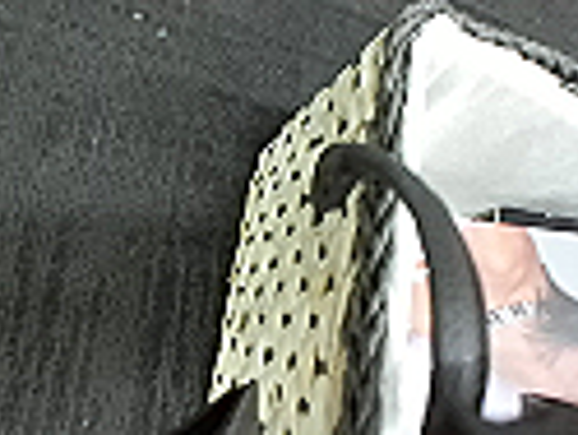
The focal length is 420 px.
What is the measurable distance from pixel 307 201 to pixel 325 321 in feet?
0.226

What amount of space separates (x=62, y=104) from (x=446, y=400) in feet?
0.946

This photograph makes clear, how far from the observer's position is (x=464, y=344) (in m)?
0.086

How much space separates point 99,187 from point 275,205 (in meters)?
0.117

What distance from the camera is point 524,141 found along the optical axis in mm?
238

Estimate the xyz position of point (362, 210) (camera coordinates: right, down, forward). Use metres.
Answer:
(0.029, -0.003, 0.158)

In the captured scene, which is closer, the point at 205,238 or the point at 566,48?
the point at 205,238

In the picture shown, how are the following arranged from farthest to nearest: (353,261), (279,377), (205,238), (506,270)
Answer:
(205,238) > (506,270) > (279,377) > (353,261)

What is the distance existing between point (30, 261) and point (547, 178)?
33.1 cm

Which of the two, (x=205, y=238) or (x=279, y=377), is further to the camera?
(x=205, y=238)

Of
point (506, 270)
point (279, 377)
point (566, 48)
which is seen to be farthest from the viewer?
point (566, 48)

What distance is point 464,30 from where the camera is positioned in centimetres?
18.0

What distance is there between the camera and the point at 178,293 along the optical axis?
276 millimetres

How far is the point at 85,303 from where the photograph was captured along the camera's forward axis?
0.836ft

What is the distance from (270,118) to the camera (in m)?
0.337

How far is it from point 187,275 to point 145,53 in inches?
6.53

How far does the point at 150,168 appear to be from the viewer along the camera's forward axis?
0.953ft

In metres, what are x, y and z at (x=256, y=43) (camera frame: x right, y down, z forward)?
(-0.026, -0.143, 0.348)

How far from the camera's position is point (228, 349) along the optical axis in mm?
256

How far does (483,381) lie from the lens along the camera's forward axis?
0.085 m

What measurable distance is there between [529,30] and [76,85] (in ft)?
1.687

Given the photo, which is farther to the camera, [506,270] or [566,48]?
[566,48]

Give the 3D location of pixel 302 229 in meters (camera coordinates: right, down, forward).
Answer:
(0.007, 0.006, 0.206)
